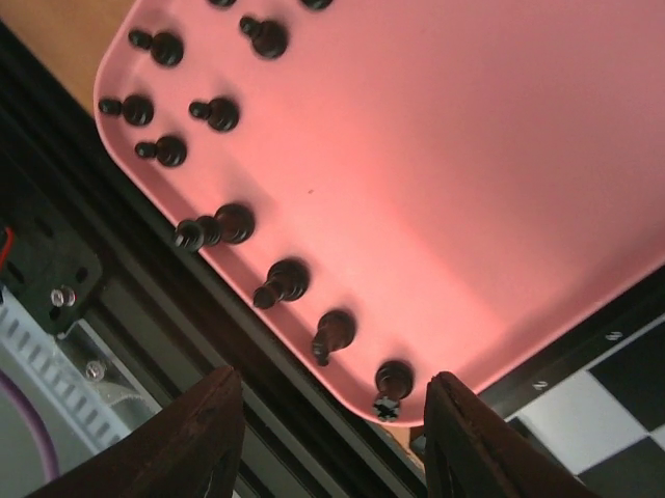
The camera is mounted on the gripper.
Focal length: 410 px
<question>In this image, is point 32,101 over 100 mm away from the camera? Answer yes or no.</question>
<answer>Yes.</answer>
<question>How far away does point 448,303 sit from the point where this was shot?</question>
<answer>17.3 cm.</answer>
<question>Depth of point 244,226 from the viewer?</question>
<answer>18.6 cm.</answer>
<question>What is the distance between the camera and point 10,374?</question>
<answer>26.9 cm.</answer>
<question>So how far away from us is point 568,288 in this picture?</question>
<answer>15.7 cm.</answer>
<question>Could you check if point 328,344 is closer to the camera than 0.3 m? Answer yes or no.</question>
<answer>Yes.</answer>
